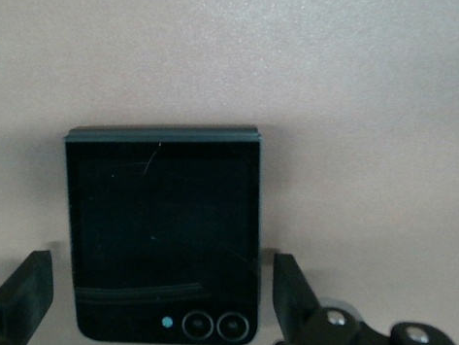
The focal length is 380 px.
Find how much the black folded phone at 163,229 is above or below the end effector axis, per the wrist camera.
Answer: Up 2.3 cm.
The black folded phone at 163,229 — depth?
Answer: 13.9 cm.
